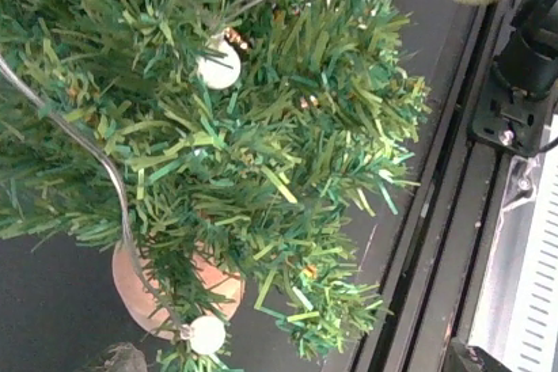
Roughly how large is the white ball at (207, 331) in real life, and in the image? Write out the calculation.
True size ≈ 1.6 cm
Edges: (207, 315), (207, 355)
Size in pixels = 355 - 315 = 40 px
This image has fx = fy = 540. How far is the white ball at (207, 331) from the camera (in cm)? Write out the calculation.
Distance = focal length · true size / size in pixels = 540 · 1.6 / 40 = 21.6 cm
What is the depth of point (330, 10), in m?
0.173
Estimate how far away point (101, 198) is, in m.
0.251
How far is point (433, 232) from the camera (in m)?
0.474
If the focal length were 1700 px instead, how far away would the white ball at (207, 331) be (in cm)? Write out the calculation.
Distance = focal length · true size / size in pixels = 1700 · 1.6 / 40 = 68.0 cm
